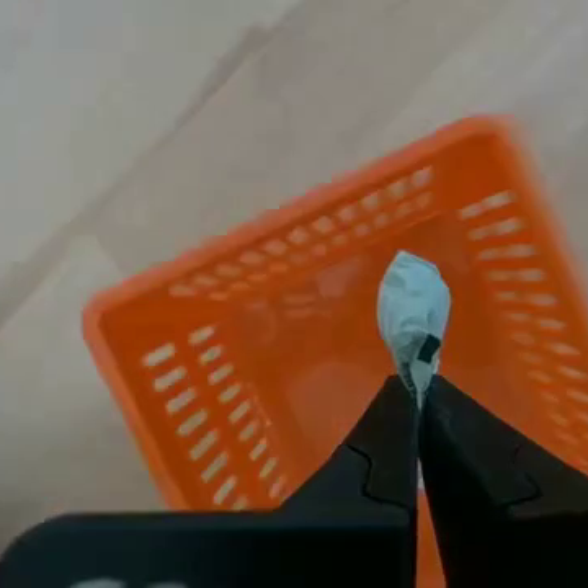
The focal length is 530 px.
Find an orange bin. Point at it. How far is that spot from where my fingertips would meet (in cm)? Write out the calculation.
Where the fingertips would meet: at (410, 392), depth ≈ 11.0 cm
Orange bin: at (239, 351), depth ≈ 18.0 cm
Ahead = object depth - fingertip depth = 18.0 - 11.0 = 7.0 cm
Right of the fingertips ≈ -5.2 cm
Down from the fingertips ≈ -0.1 cm
Straight-line distance = √(ahead² + right² + down²) = √(7.0² + (-5.2)² + (-0.1)²) = 8.7 cm
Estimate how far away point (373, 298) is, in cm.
17.7
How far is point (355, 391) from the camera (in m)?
0.181
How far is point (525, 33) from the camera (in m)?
0.167
